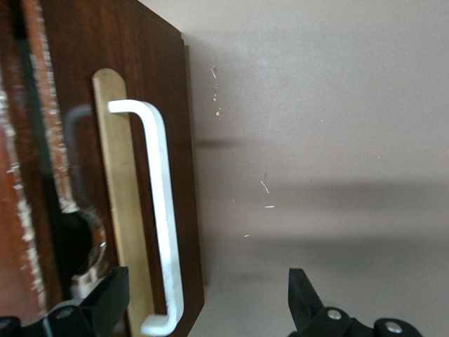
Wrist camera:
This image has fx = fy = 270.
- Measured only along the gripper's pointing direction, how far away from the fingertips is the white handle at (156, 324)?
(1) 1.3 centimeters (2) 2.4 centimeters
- (2)
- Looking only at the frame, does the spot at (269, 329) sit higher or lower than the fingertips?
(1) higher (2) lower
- (2)
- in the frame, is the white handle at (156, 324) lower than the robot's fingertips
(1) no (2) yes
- (2)
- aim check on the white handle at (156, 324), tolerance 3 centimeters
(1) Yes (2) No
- (2)
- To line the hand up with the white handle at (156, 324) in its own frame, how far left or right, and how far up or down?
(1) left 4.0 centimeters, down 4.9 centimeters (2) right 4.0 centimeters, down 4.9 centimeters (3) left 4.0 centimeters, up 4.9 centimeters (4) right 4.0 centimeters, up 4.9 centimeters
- (1)
